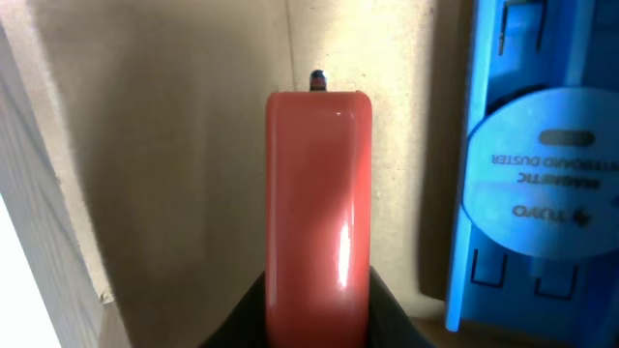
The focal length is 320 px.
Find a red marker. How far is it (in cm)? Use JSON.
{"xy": [319, 204], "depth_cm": 6.5}
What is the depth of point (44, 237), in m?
0.272
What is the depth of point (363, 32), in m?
0.127
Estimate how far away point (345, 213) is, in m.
0.065
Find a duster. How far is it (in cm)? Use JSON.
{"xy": [542, 164], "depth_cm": 9.1}
